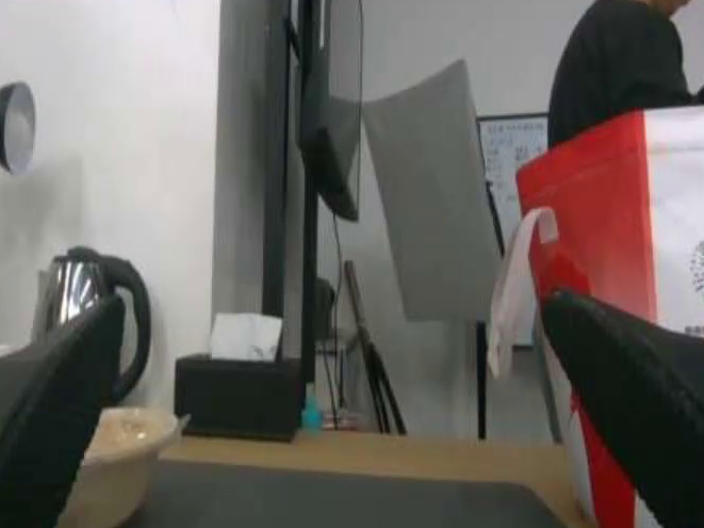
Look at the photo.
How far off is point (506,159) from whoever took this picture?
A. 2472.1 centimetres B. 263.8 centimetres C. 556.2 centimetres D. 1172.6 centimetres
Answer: B
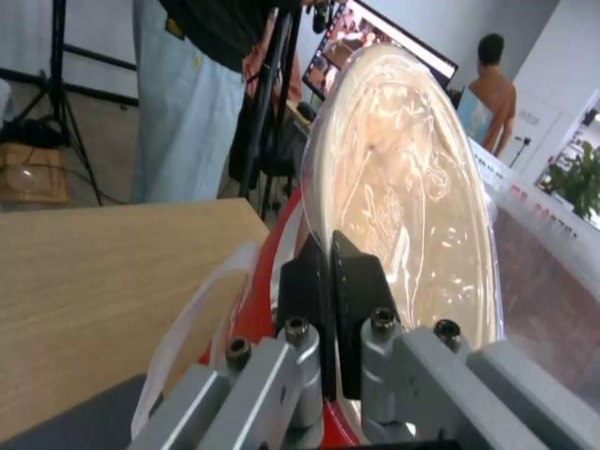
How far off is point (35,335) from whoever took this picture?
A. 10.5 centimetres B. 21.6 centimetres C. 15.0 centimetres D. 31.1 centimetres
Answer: D
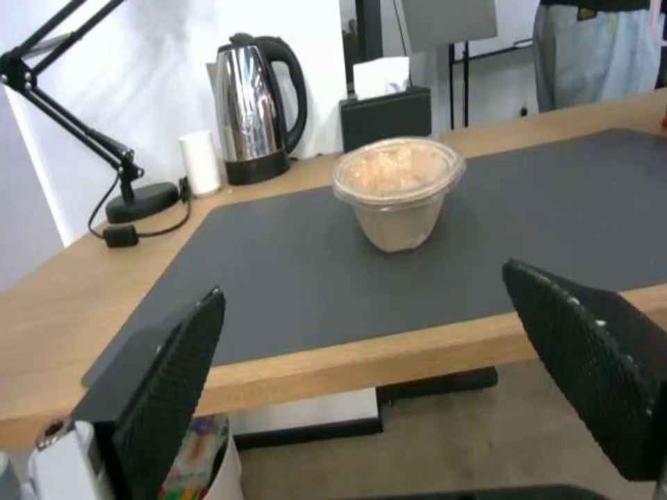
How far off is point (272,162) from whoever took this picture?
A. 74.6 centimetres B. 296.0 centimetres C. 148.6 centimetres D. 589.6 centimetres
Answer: A
